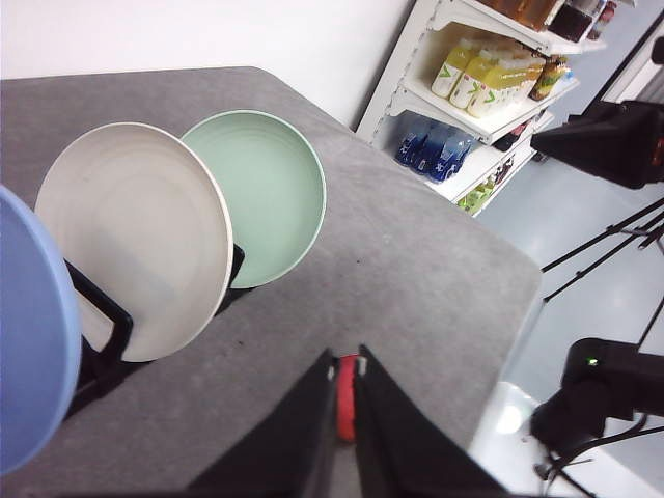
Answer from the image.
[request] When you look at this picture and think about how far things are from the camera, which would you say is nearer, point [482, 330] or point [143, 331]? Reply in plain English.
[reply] Checking point [482, 330] against point [143, 331], the one with less depth is point [143, 331].
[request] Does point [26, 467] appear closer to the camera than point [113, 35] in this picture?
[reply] Yep.
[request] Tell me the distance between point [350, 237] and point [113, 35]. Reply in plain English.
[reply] A straight line from point [350, 237] to point [113, 35] would be 0.498 meters long.
